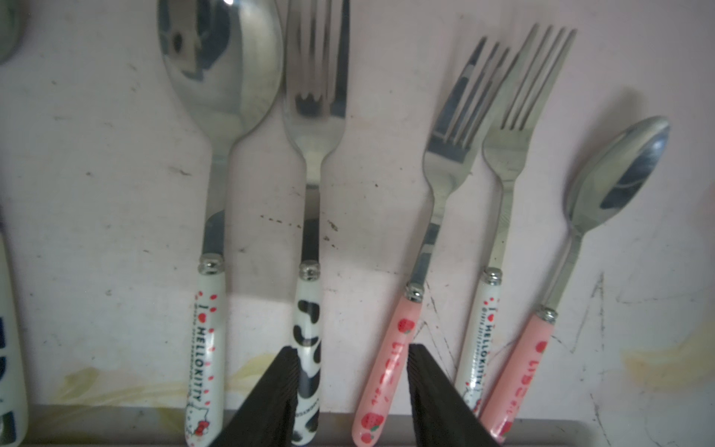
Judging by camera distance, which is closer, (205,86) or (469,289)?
(205,86)

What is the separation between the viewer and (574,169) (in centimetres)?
12.3

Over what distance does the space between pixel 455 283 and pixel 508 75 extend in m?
0.091

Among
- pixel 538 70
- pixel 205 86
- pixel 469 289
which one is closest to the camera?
pixel 205 86

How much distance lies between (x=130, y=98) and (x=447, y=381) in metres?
0.134

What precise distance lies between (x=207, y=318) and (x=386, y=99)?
0.107 metres

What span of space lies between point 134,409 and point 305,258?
0.102 metres

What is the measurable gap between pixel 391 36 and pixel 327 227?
0.074 meters

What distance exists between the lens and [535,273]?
0.439 feet

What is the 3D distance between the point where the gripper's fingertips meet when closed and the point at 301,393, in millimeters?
37

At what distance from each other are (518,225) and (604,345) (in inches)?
4.25

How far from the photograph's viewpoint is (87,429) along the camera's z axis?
111 millimetres

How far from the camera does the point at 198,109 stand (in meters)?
0.088

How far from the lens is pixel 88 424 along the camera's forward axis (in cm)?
11.1

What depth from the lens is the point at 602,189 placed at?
0.119 m

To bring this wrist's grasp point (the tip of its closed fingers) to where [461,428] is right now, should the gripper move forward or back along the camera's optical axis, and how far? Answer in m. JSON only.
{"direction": "back", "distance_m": 0.036}

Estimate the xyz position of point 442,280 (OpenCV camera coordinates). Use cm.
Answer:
(4.5, 2.9, 12.5)

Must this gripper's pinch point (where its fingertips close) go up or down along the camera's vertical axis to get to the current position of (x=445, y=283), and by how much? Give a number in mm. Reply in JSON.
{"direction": "up", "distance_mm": 20}

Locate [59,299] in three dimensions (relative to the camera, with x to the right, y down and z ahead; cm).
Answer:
(-11.4, 2.9, 9.6)

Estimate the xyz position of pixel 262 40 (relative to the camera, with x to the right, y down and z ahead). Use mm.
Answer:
(-31, -57, 85)

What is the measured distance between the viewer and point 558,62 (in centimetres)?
10.8

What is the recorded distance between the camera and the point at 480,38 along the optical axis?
0.100m

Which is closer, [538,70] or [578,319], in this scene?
[538,70]

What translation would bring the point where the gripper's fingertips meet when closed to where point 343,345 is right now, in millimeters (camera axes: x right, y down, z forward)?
(-5, 9, 29)

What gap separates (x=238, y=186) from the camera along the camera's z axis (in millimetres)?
98

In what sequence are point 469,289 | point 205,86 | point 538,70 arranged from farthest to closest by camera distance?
1. point 469,289
2. point 538,70
3. point 205,86

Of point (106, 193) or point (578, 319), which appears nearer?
point (106, 193)
